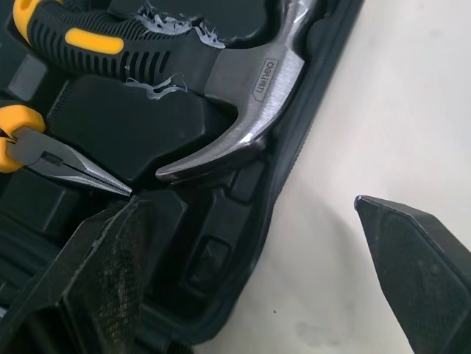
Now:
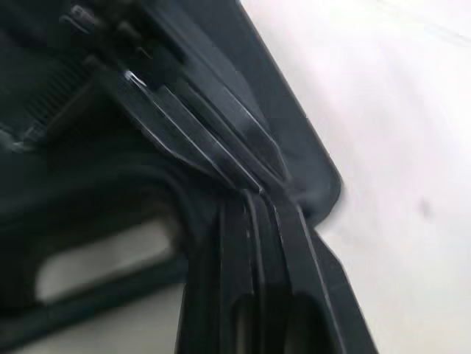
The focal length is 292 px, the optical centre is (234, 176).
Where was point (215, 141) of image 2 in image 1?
moved
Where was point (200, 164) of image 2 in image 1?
moved
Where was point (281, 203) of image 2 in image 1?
on the gripper
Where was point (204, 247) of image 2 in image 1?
on the gripper
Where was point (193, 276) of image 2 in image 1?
on the gripper
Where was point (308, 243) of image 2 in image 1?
on the gripper
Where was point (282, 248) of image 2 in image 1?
on the gripper
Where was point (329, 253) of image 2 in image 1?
on the gripper
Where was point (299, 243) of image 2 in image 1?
on the gripper
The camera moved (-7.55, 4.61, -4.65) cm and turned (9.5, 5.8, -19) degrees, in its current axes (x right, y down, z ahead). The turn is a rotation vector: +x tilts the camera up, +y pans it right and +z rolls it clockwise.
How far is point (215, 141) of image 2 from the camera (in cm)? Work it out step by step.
Match in image 1: it moved, so can't triangulate
Depth by eye ≈ 8.4 cm
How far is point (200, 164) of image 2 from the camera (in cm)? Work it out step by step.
Match in image 1: it moved, so can't triangulate
Depth by eye ≈ 8.4 cm
